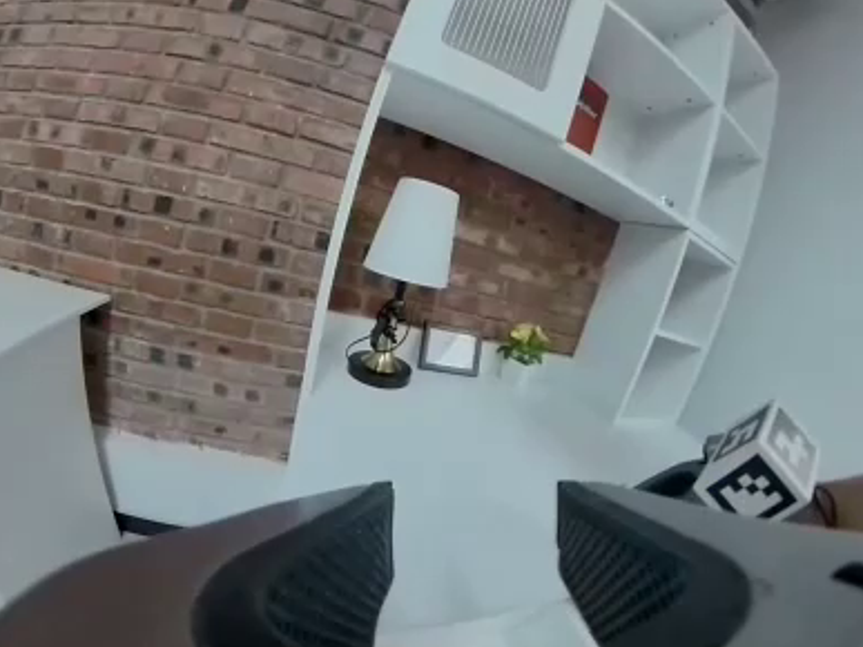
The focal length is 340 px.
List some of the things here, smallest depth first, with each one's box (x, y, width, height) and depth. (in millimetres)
1. black and white marker cube: [694, 402, 124, 118]; 182 mm
2. white desk: [283, 312, 417, 319]; 476 mm
3. white table lamp: [348, 178, 111, 210]; 557 mm
4. red book: [566, 78, 43, 76]; 716 mm
5. picture frame: [417, 324, 65, 53]; 802 mm
6. potted yellow flower plant: [497, 324, 54, 60]; 816 mm

